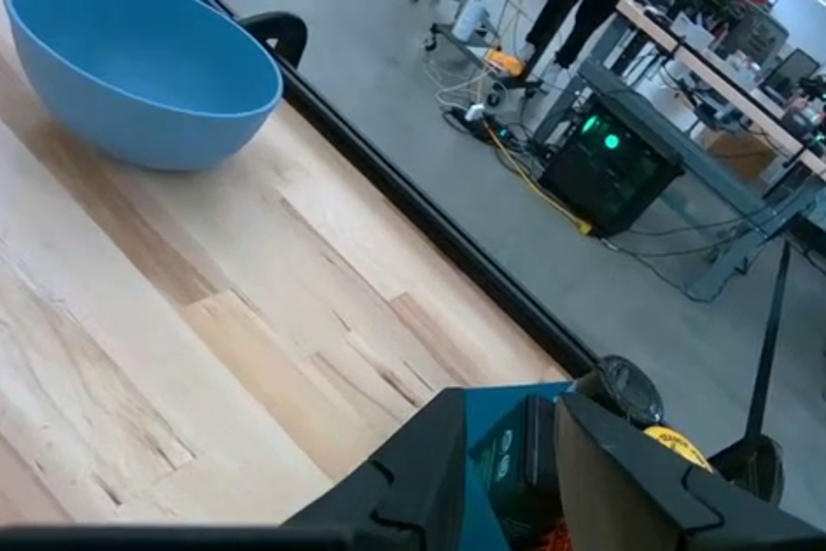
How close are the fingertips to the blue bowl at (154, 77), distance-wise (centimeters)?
42.6cm
